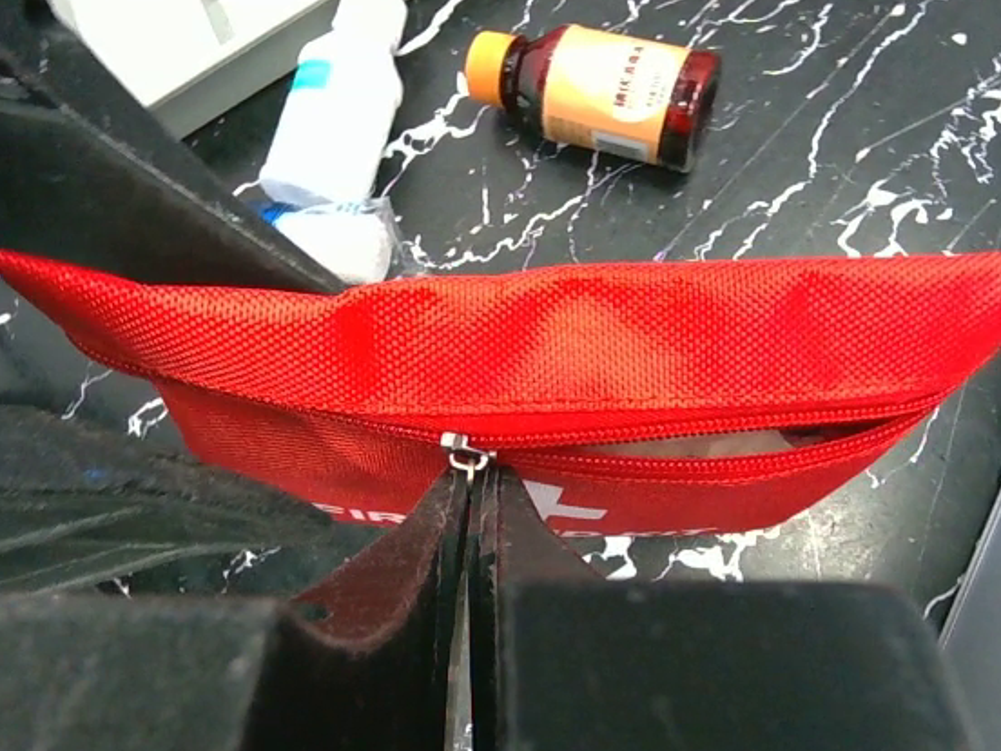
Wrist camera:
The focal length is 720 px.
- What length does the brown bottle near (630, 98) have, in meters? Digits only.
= 0.10
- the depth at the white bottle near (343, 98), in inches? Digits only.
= 12
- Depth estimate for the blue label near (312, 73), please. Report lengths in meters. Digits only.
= 0.29
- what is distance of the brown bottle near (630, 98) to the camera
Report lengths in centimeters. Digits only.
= 26
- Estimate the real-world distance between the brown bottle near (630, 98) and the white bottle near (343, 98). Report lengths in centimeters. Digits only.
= 12
